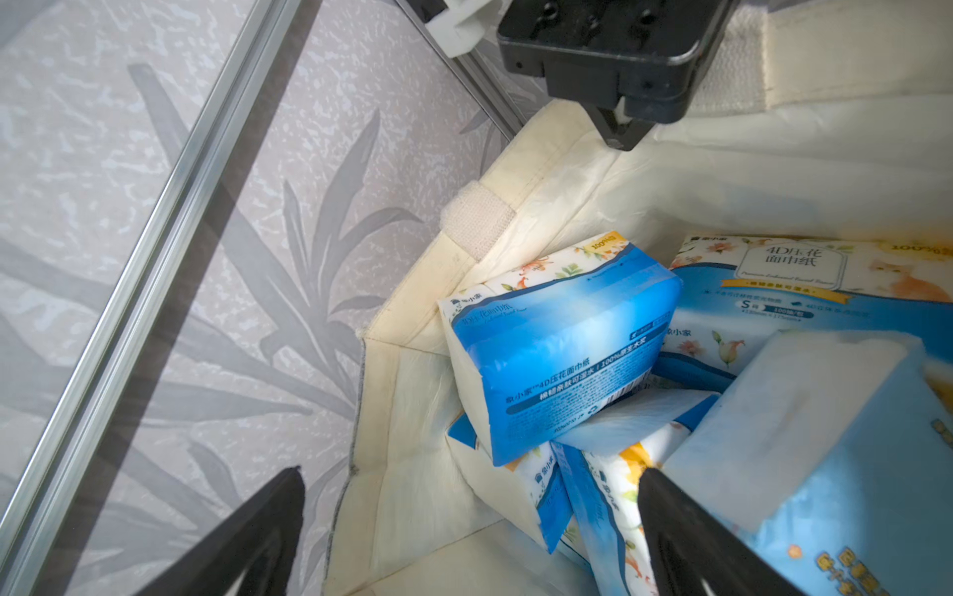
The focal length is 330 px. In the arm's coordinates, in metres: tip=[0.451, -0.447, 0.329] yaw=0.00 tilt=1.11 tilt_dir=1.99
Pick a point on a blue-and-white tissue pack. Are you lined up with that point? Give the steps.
Blue-and-white tissue pack: at (554, 334)
Spot straight below the gripper: (606, 485)
Gap right in the image ≈ -0.002 m
Gap up in the image ≈ 0.065 m
Image right, in the arm's axes = (cos(yaw), sin(yaw)) = (cos(0.00), sin(0.00)) = (1.000, 0.000)
Image up, in the arm's axes = (-sin(yaw), cos(yaw)) = (0.000, 1.000)
Move = gap right × image right + gap up × image up = -0.002 × (1.000, 0.000) + 0.065 × (0.000, 1.000) = (-0.002, 0.065) m
Target = tip + move = (0.451, -0.447) + (-0.002, 0.065) = (0.449, -0.382) m
Distance to move = √((-0.002)² + 0.065²) = 0.065 m
Lined up (within 0.02 m)? 0.065 ≥ 0.02, so no
